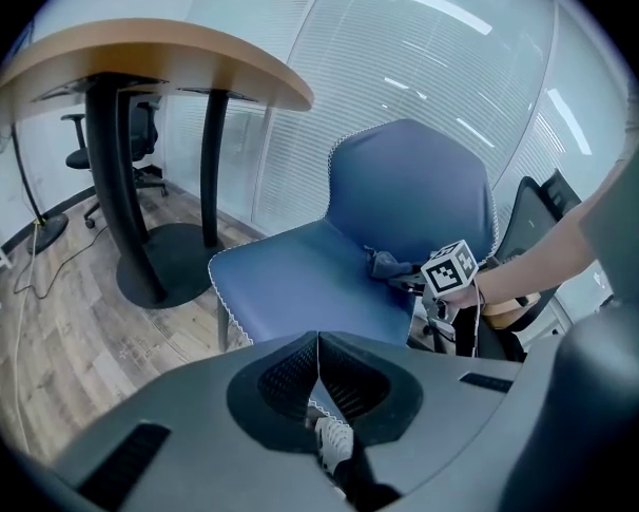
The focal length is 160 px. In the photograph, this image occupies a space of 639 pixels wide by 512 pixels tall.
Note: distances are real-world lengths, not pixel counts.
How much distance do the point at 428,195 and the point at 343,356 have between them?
0.405 meters

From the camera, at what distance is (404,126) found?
1.074 ft

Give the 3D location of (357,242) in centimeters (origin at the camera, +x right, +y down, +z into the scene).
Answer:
(11.3, -4.0, 45.9)

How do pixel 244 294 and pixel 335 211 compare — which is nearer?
pixel 244 294

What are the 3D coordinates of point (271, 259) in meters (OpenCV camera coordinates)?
(-0.096, 0.006, 0.310)

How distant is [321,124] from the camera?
1.890 ft

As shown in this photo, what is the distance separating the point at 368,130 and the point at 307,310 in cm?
46.0

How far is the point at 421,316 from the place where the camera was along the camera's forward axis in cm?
91.4

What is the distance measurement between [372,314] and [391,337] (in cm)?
6.0

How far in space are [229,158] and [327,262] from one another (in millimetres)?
905

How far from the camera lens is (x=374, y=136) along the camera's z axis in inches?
13.75

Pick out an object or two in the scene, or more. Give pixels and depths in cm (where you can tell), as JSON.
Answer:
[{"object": "cloth", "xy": [386, 263], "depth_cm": 36.5}, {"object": "dark office chair", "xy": [536, 213]}]

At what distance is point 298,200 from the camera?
0.800m

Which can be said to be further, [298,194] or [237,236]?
[237,236]

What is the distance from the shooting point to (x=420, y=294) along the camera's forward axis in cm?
30.9

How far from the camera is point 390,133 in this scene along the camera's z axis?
1.113 feet

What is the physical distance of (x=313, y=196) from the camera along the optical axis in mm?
766
